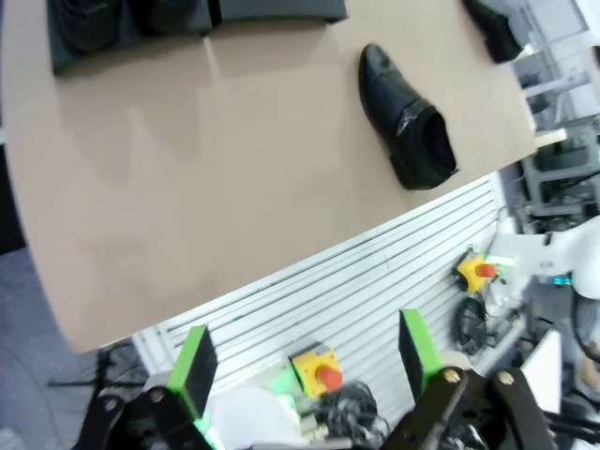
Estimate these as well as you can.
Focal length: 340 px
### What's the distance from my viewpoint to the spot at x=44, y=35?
approximately 324 millimeters

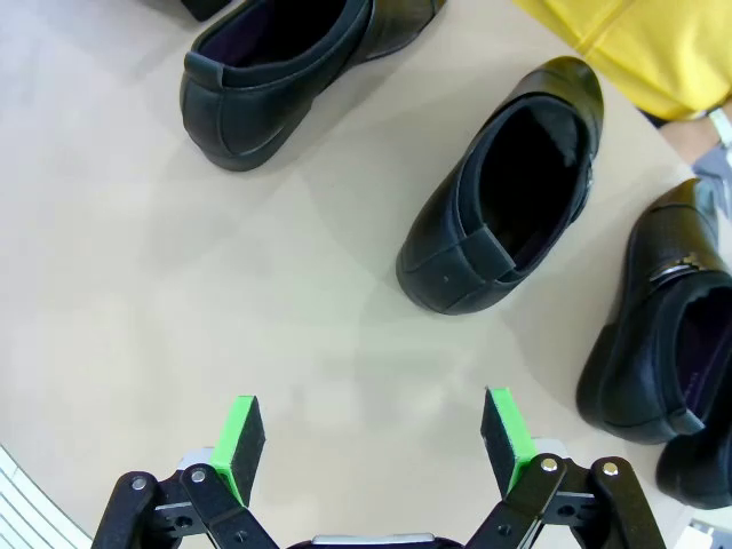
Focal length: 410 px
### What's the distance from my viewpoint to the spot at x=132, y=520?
approximately 75 millimeters

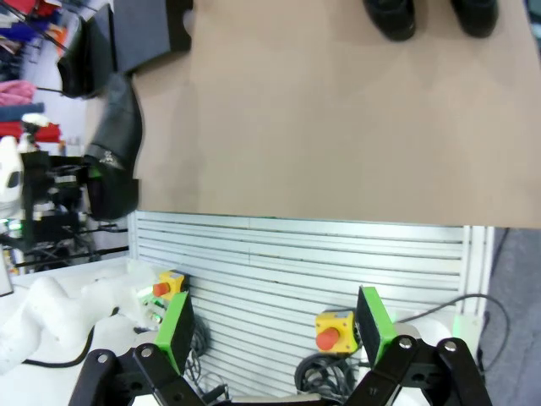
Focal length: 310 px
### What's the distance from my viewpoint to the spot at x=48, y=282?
approximately 644 millimeters

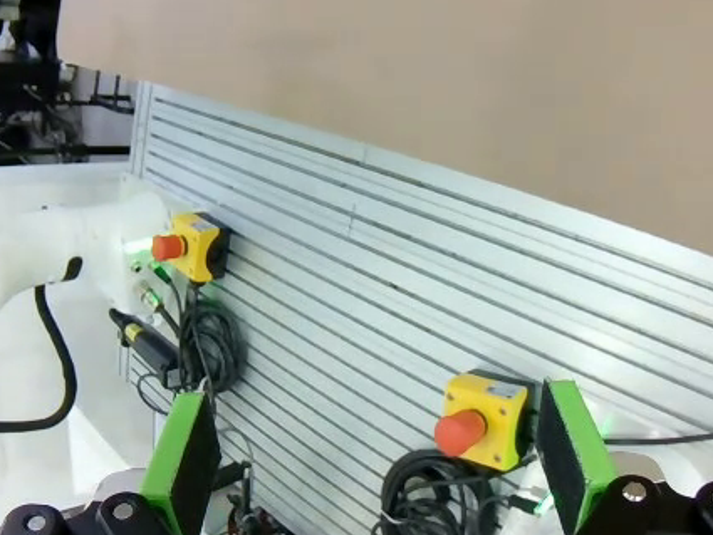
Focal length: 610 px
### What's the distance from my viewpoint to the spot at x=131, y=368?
approximately 1109 millimeters

